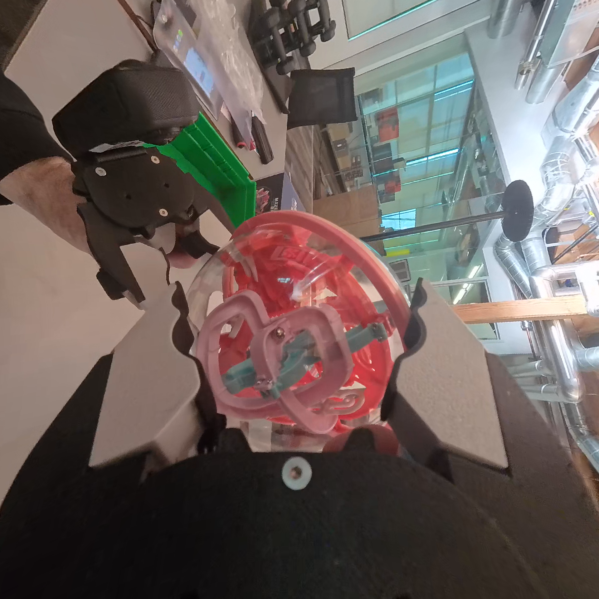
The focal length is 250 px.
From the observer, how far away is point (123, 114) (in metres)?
0.121

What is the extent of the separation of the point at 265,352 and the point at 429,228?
209.1 cm

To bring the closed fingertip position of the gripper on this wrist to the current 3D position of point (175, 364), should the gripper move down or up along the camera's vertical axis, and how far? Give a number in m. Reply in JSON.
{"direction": "down", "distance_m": 0.035}

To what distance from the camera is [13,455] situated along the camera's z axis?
0.283 meters

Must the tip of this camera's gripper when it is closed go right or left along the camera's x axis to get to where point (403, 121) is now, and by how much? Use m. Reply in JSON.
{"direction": "right", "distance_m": 2.040}

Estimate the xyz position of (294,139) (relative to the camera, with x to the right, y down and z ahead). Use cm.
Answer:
(-6.6, -218.5, 343.5)

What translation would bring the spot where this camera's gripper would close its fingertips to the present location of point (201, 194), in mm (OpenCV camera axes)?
(-86, -77, 68)

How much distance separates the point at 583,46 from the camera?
2.444 m

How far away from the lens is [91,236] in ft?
0.541

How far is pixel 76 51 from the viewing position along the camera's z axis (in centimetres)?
38.6

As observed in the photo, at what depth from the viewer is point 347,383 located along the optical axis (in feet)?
0.440

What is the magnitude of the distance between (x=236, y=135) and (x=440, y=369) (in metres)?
0.898

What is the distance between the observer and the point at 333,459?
52 mm

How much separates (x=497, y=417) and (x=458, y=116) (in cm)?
662.5

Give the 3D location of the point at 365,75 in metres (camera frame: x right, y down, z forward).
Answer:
(1.142, -3.850, 4.329)

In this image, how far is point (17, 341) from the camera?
0.295 m

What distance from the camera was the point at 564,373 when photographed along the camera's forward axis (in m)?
2.367

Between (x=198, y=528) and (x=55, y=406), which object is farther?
(x=55, y=406)

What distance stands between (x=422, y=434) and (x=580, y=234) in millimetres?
4991

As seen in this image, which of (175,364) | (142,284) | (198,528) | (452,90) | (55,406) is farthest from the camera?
(452,90)

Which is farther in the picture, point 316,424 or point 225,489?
point 316,424

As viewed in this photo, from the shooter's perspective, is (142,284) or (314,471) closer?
(314,471)

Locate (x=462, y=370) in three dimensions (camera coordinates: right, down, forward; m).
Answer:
(0.050, 0.022, 0.077)

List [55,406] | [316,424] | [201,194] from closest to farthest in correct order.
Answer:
1. [316,424]
2. [201,194]
3. [55,406]

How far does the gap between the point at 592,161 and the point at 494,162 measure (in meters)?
1.759

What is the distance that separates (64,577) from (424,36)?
5.935m

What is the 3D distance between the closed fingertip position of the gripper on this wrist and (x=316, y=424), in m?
0.082
